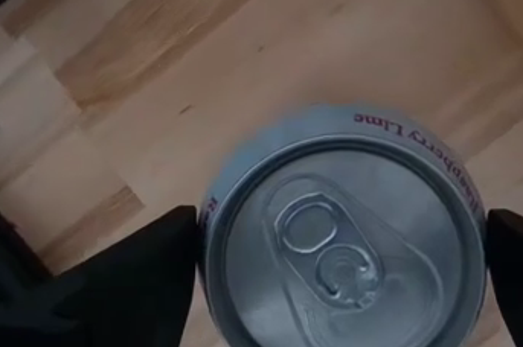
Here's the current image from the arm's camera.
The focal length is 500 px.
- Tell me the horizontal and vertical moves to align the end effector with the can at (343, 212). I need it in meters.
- left: 0.003 metres, up: 0.012 metres
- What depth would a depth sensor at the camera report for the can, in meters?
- 0.095 metres
